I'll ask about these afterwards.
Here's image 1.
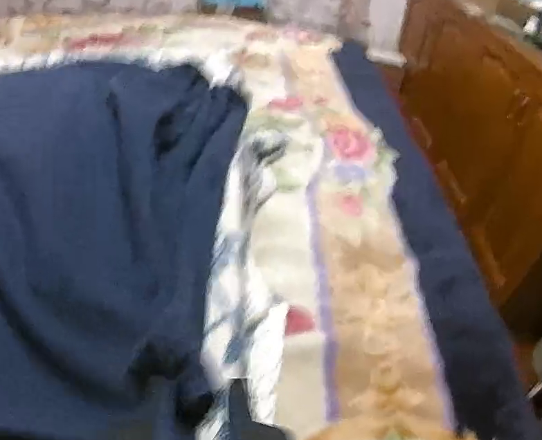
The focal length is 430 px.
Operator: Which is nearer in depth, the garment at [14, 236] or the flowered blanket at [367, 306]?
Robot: garment
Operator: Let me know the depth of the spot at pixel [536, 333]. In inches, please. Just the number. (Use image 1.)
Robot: 49.3
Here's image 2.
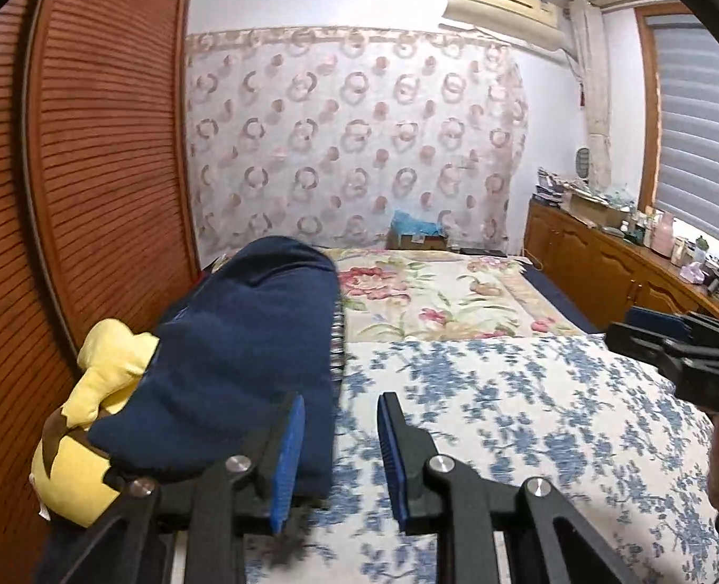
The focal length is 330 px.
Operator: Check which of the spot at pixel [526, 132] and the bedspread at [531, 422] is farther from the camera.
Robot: spot at pixel [526, 132]
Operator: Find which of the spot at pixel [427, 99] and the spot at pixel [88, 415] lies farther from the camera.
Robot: spot at pixel [427, 99]
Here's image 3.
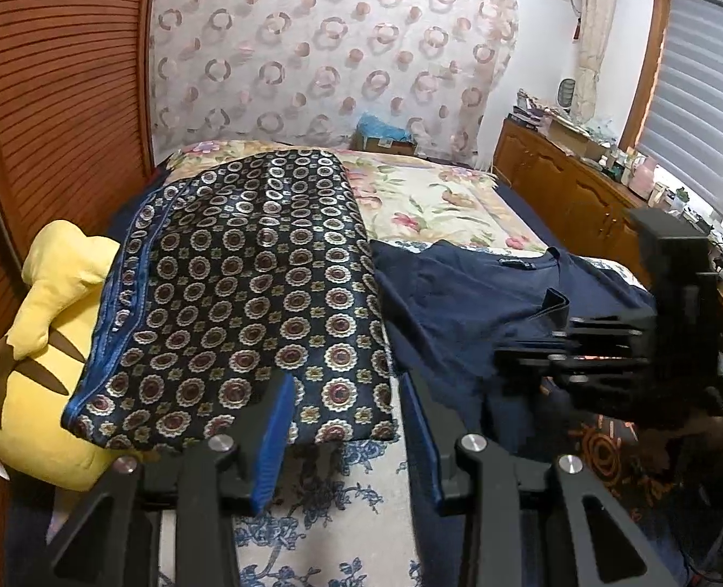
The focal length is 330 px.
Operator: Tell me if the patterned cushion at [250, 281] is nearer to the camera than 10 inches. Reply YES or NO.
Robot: YES
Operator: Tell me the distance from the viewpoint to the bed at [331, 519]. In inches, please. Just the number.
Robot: 6.2
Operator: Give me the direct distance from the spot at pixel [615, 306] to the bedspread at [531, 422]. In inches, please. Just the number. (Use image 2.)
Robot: 61.5
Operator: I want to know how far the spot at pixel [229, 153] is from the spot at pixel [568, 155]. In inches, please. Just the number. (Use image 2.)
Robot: 96.9
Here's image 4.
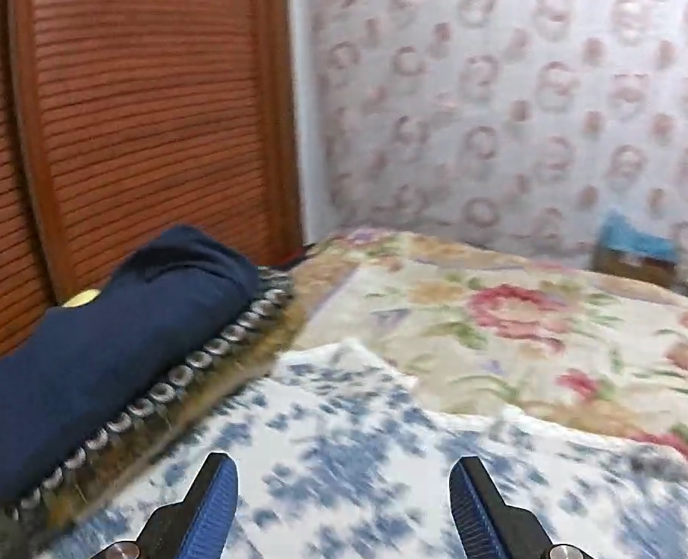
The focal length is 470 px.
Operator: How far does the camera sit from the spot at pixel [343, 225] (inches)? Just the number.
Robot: 94.6
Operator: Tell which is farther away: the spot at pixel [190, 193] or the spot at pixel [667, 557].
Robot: spot at pixel [190, 193]
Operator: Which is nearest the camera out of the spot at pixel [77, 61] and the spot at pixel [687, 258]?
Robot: spot at pixel [77, 61]
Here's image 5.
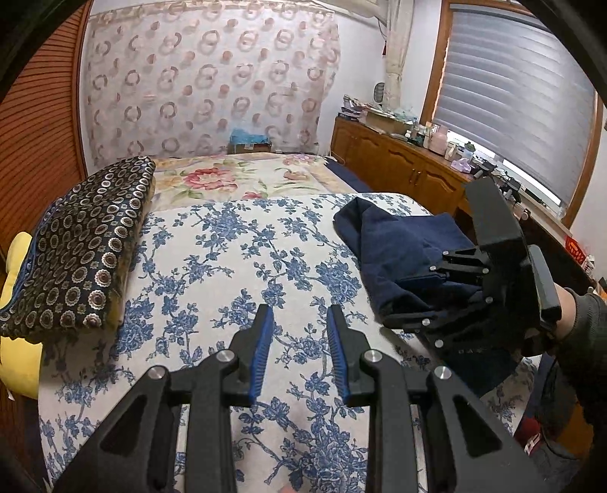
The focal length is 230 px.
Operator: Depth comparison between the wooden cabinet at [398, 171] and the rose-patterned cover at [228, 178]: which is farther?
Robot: wooden cabinet
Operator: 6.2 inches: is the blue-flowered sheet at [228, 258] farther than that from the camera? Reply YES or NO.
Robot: YES
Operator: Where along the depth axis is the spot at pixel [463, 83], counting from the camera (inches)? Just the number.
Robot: 46.3
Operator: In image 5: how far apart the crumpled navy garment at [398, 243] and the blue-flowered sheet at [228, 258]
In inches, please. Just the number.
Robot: 8.2
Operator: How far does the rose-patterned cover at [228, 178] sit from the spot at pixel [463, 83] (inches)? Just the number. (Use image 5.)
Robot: 78.1
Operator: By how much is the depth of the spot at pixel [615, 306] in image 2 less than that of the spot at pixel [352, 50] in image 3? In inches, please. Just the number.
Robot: 10.0
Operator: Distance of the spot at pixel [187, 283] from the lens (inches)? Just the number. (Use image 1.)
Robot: 8.0
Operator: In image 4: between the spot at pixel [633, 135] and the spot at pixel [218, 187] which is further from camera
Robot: spot at pixel [633, 135]
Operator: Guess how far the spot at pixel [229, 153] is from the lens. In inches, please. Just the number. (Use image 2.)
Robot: 73.0
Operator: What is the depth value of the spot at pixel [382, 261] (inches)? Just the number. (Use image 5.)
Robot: 10.5
